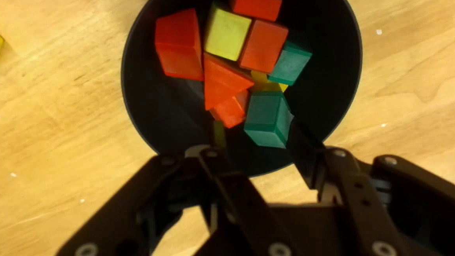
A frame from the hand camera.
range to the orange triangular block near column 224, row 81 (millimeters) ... 226
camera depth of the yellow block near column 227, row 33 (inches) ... 8.2
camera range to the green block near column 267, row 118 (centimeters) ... 22.4
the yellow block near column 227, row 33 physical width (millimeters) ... 29
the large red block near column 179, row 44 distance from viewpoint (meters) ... 0.202
